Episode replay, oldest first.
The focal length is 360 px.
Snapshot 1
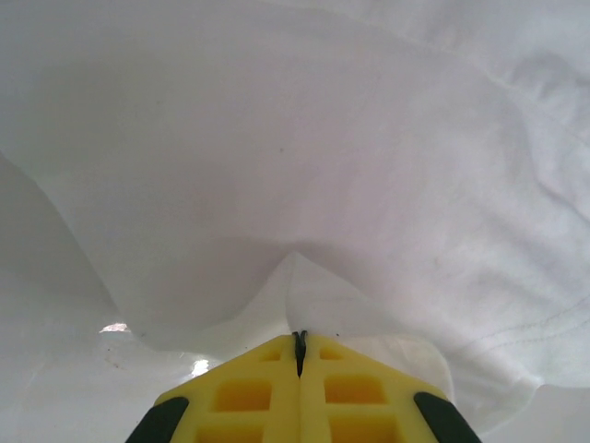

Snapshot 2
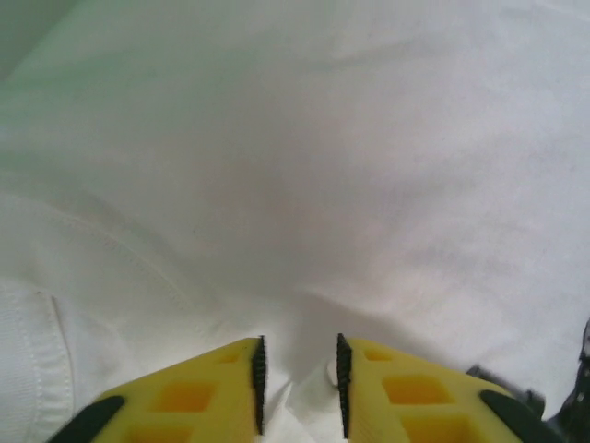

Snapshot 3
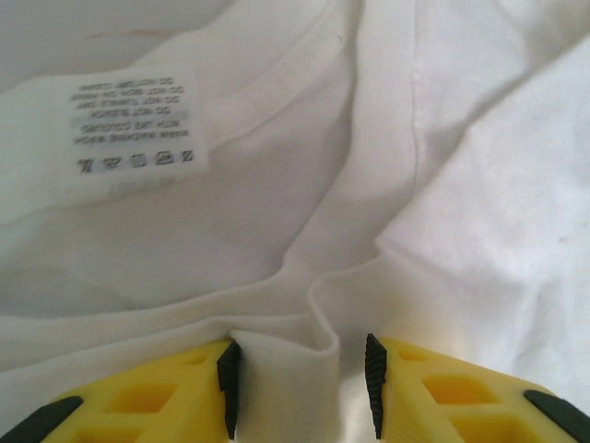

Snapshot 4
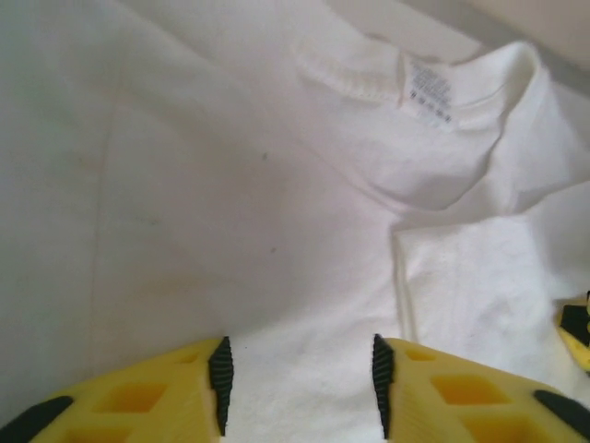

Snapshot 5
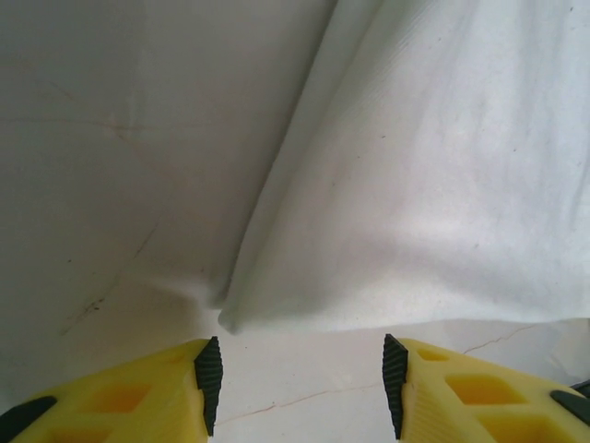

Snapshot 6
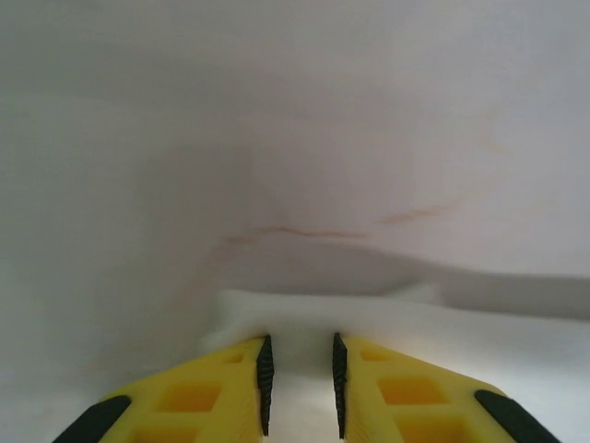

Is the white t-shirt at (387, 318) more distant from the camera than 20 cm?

No

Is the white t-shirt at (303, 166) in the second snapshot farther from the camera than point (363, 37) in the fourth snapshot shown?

No

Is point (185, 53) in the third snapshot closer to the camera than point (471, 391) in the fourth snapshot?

No

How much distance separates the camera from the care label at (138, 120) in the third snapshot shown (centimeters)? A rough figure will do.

Around 9 cm

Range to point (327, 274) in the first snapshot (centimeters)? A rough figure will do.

Around 13 cm

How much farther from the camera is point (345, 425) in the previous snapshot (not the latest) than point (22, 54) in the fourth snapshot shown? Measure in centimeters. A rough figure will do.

8 cm

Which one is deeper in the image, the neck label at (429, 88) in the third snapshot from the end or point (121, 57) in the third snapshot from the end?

The neck label at (429, 88) in the third snapshot from the end

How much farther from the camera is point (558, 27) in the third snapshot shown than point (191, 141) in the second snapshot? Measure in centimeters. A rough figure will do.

4 cm

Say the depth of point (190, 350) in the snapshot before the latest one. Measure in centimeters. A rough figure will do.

Around 8 cm

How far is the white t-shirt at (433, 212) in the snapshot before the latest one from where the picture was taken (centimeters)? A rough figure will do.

Around 13 cm

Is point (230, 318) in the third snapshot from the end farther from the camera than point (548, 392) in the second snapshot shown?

No

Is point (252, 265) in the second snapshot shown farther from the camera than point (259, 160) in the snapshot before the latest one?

Yes

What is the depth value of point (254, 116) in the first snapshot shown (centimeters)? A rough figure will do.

Around 12 cm

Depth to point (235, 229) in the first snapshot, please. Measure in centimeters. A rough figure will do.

Around 12 cm

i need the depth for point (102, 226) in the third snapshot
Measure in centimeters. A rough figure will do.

Around 9 cm

